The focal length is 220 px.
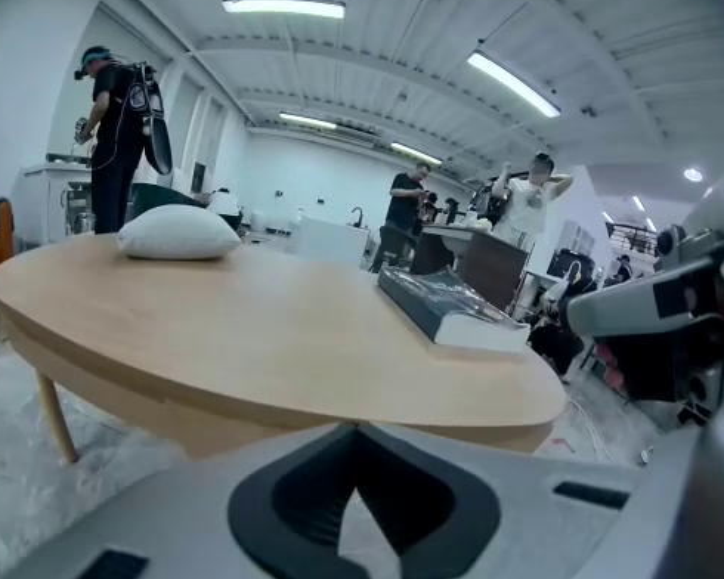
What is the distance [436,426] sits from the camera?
130mm

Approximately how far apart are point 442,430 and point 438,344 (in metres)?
0.135

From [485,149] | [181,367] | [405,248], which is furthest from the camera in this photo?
[485,149]

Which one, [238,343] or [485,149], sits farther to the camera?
[485,149]

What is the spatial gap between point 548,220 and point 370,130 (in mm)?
3799

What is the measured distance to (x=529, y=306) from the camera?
2982 millimetres

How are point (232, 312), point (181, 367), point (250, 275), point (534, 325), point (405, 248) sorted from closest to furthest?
point (181, 367), point (232, 312), point (250, 275), point (534, 325), point (405, 248)

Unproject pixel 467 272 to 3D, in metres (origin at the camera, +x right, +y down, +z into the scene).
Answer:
(0.621, -0.109, 1.260)

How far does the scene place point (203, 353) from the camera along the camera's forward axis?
0.133 m

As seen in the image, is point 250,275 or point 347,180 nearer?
point 250,275

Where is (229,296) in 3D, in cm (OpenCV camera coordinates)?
(-15.2, 0.5, 23.5)

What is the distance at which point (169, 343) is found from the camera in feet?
0.424

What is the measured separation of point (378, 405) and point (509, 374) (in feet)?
0.625

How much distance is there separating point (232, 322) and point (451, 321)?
0.237 meters

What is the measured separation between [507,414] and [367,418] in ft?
0.427

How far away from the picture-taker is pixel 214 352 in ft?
0.458

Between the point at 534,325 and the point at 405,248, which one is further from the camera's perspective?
the point at 405,248

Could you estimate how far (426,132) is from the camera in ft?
13.295

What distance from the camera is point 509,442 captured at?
0.487 feet

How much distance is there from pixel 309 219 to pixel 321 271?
1.962 meters

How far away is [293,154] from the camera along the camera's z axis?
4.412 metres

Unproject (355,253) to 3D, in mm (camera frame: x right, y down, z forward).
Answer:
(-71, -393, 2420)

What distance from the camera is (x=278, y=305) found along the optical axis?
248mm
